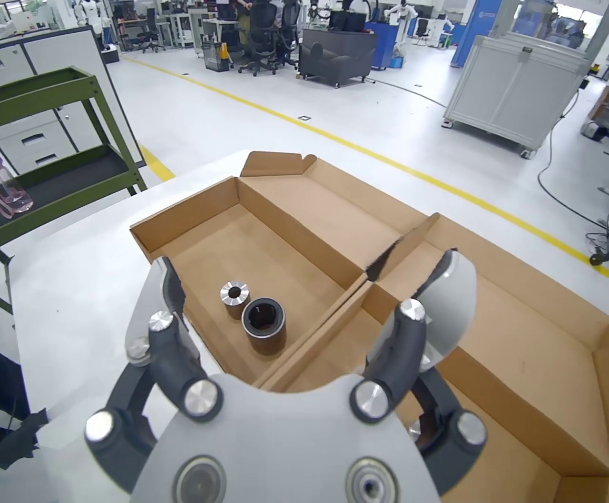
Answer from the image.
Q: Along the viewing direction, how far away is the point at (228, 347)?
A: The distance from the camera to the point at (228, 347) is 12.2 inches.
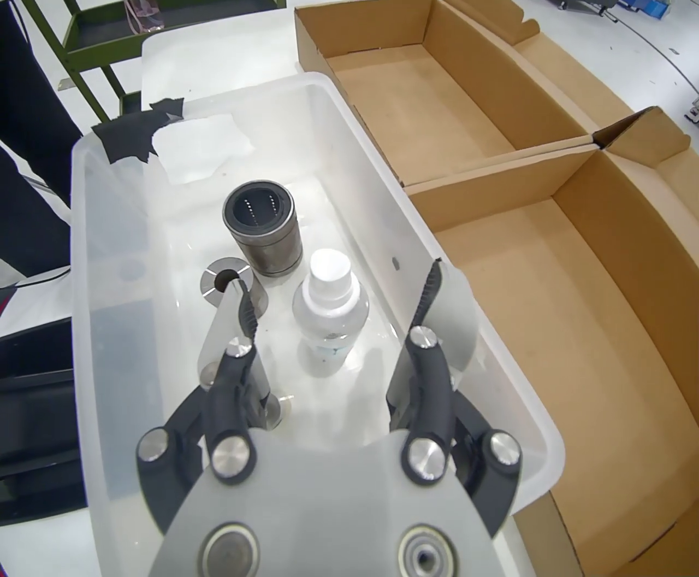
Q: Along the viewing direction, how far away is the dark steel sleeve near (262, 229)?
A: The distance from the camera to the dark steel sleeve near (262, 229) is 7.0 inches.
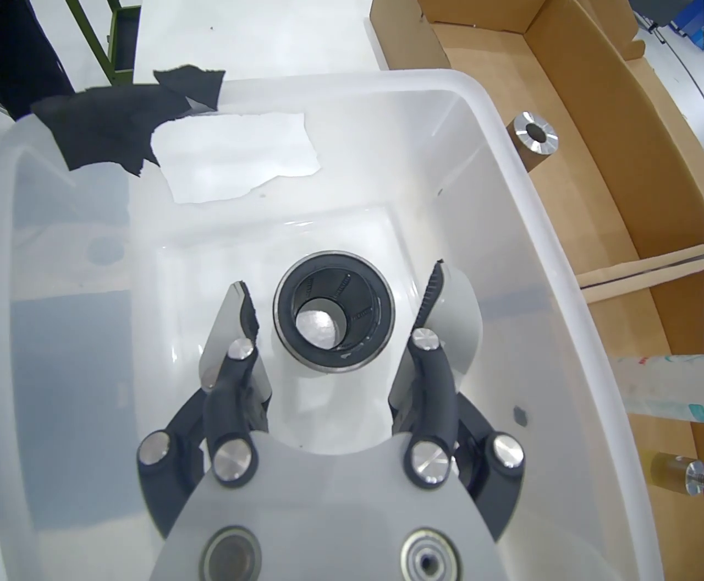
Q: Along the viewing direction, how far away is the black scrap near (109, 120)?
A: The distance from the camera to the black scrap near (109, 120) is 3.6 inches.
